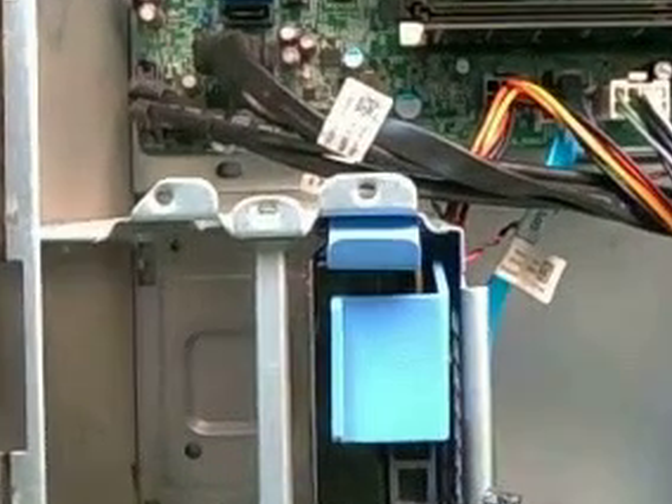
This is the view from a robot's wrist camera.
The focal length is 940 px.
Looking at this photo, is the point at (396, 22) farther from the camera than the point at (349, 95)? Answer: yes
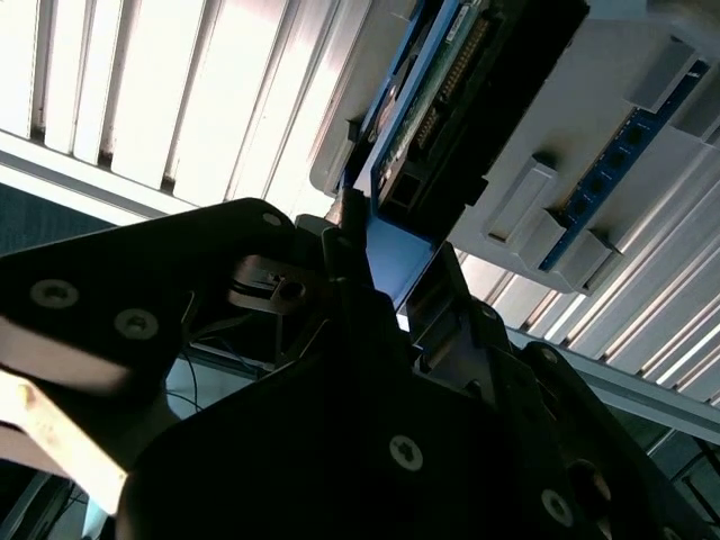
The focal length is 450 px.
Looking at this photo, is the point at (50, 36) farther from the camera than the point at (201, 210)? Answer: yes
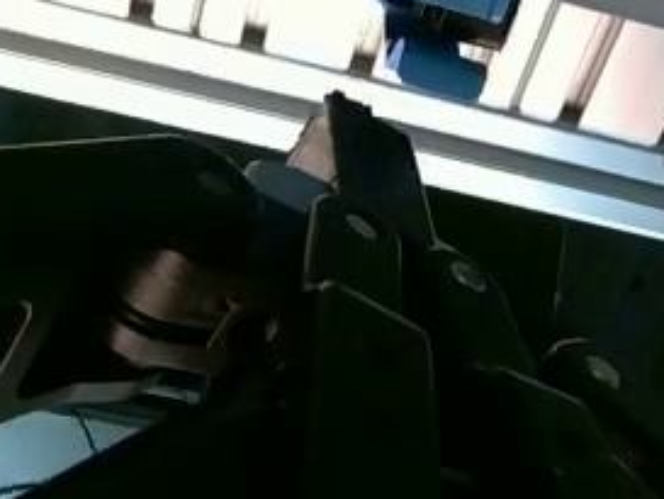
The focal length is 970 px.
Looking at this photo, is the point at (329, 473) farther from the camera than the point at (105, 3)? Answer: no
